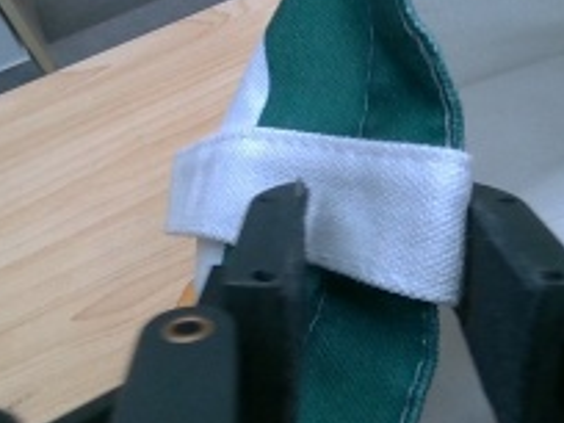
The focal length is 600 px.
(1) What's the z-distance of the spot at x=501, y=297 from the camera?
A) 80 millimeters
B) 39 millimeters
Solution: A) 80 millimeters
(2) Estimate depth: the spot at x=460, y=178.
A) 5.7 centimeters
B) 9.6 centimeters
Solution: B) 9.6 centimeters
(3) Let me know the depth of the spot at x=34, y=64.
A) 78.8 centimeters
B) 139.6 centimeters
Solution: B) 139.6 centimeters
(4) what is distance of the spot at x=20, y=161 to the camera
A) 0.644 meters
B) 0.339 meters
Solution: B) 0.339 meters
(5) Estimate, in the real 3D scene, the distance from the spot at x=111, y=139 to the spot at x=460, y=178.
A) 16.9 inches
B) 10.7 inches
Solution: B) 10.7 inches
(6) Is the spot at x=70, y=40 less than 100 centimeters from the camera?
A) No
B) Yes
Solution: A) No
